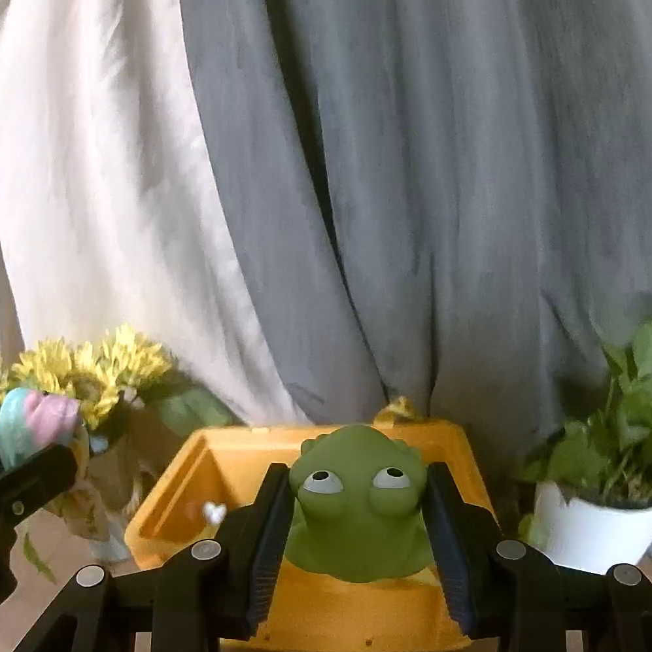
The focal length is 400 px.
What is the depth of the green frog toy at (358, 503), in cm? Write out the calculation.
Real size ≈ 3.4 cm
Edges: (295, 508), (420, 499)
Apparent size = √((420 − 295)² + (508 − 499)²) = 125 px
Distance = focal length × real size / apparent size = 400 × 3.4 / 125 = 10.9 cm
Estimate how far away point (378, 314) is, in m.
0.40
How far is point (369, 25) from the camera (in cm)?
27.8
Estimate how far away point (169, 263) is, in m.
0.39
